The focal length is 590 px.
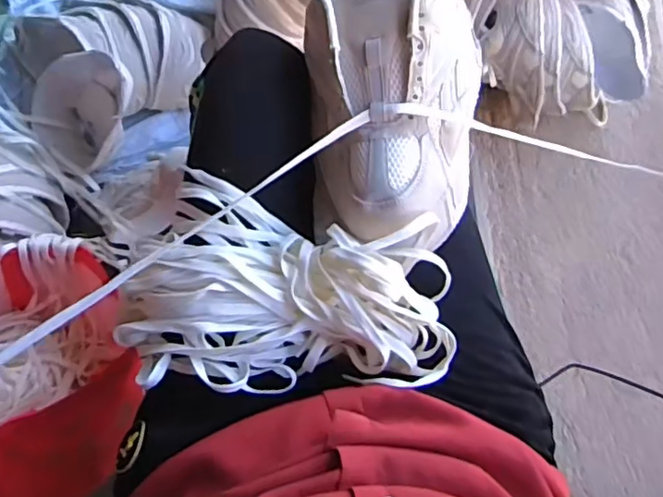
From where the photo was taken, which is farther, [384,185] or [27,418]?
[27,418]

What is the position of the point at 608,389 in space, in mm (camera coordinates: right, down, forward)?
(427, 217, 910)

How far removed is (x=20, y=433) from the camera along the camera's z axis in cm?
57.0

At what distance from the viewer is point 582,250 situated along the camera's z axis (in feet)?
3.089

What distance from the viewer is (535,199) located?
95.2cm

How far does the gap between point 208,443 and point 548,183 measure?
73.2 cm

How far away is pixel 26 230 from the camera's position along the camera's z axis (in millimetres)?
798

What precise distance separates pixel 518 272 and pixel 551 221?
0.323 feet

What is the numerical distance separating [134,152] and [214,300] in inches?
21.27

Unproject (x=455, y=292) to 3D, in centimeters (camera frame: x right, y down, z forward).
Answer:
(9.4, 3.3, 44.8)

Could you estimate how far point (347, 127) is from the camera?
44.0 centimetres

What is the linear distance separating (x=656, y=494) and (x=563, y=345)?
0.833 ft

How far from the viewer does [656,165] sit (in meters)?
0.955

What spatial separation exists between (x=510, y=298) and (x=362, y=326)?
59.4 cm

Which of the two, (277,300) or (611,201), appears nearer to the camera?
(277,300)

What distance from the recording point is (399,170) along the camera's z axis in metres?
0.430

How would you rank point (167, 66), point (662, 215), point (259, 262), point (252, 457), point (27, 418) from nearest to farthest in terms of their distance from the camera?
1. point (252, 457)
2. point (259, 262)
3. point (27, 418)
4. point (167, 66)
5. point (662, 215)

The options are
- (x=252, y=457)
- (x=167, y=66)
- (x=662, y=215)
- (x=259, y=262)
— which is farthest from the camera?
(x=662, y=215)

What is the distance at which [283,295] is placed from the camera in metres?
0.434

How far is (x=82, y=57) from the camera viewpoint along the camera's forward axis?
0.786 meters

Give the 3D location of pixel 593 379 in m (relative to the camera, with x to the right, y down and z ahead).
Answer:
(0.402, 0.201, 0.908)

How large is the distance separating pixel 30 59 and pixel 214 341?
0.710 metres

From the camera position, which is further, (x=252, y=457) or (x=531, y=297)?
(x=531, y=297)
